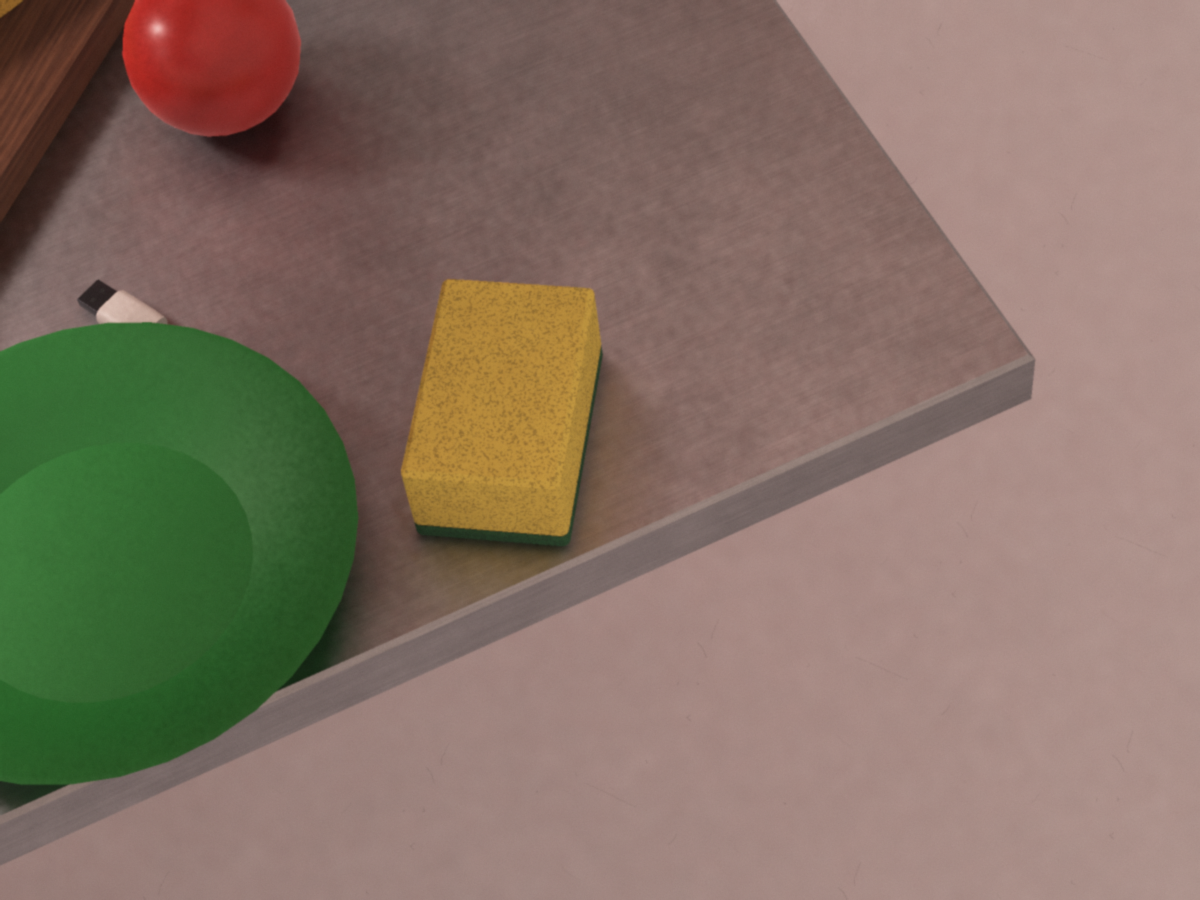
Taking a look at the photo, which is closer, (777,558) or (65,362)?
(65,362)

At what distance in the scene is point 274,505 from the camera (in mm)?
917

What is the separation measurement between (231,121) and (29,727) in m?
0.26

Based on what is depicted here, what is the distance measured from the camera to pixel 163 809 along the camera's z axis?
1.59 meters

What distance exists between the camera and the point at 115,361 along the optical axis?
0.95 metres

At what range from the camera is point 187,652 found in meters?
0.89

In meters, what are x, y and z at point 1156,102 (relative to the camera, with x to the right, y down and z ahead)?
(0.404, -0.252, 1.840)

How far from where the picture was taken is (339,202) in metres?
1.00

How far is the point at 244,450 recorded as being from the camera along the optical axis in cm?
93.1

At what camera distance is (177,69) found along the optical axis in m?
0.98

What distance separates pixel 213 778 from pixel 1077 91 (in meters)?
0.80

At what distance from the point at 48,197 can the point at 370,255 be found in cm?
13.8

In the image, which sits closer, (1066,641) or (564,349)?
(564,349)

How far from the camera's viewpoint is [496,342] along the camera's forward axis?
0.91 m

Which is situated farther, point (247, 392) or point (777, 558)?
point (777, 558)

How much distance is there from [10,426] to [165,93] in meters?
0.15

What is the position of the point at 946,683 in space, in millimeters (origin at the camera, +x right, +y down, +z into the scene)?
(218, 147, 1594)

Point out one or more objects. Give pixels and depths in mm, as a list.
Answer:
- plug (116, 306): 973 mm
